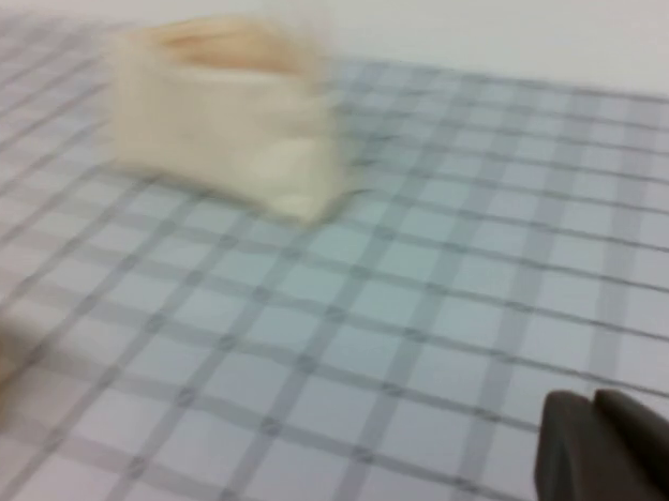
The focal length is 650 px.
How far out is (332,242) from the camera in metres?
0.45

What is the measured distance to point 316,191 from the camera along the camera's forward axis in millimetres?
436

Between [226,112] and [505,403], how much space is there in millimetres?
244

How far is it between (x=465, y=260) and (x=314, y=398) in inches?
5.81

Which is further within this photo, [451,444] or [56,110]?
[56,110]

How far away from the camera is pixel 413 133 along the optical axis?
0.56 metres

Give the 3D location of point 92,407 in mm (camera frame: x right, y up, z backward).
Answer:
(-127, -83, -342)

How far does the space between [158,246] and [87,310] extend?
71 mm

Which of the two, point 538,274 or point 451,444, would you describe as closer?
point 451,444

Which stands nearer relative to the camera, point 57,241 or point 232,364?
point 232,364

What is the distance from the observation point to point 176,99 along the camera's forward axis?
0.44 metres

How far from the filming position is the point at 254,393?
347 millimetres

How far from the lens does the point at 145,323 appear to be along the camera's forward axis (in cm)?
39.0

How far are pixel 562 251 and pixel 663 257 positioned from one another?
62 mm

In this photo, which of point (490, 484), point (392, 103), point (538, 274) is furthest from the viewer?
point (392, 103)

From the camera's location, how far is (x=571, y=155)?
0.52m

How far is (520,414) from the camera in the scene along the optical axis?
33.1cm

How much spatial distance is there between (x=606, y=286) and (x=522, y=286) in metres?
0.05

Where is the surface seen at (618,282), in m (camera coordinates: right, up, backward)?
(0.175, -0.020, -0.407)

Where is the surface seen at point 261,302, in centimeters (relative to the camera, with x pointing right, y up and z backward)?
(-4.6, -3.2, -40.1)

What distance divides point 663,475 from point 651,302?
13.18 inches

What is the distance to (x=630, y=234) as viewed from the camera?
17.47 inches

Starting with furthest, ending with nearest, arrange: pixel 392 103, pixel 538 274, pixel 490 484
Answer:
pixel 392 103 > pixel 538 274 > pixel 490 484
